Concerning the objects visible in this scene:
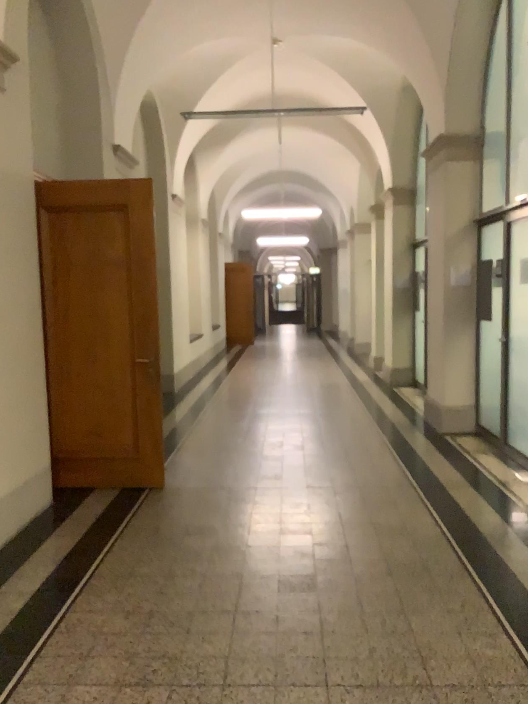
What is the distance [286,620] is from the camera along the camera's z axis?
3.08 m

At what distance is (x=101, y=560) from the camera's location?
12.5 ft

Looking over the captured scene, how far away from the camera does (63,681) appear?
265 cm

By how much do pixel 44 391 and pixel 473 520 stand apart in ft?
10.1

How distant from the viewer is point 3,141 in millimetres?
4166

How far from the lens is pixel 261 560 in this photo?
375cm

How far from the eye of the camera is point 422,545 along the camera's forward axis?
3.95m

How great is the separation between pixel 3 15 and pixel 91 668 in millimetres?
3691

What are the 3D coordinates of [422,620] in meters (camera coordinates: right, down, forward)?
(0.72, 1.22, 3.06)

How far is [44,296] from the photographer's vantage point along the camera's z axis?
4.83 meters

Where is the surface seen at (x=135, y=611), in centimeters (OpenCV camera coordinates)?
(-61, 123, 320)

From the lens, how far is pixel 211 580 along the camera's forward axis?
139 inches

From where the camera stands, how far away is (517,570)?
356 centimetres

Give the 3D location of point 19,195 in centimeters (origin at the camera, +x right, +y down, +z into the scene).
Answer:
(-161, -103, 446)

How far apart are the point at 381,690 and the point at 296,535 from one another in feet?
5.24
